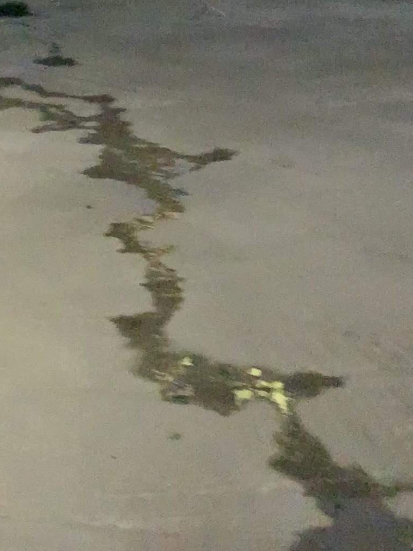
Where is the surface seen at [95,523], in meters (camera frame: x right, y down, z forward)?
(-0.28, 0.61, 2.15)

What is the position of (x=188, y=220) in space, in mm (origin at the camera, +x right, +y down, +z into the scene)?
(-88, -261, 4109)

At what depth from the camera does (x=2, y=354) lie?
2932 mm

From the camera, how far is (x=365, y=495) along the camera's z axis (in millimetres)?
2260

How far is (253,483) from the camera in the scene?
2305 mm

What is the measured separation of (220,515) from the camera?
2184mm

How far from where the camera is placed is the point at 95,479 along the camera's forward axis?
2316mm

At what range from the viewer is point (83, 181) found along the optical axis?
4.71 metres

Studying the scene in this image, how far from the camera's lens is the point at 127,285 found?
345 cm

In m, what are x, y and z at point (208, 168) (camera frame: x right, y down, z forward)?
(0.01, -0.62, 4.95)

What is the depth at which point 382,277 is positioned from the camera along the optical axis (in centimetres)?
352

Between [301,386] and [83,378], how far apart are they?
70 cm

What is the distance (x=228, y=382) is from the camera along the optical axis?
2.78m
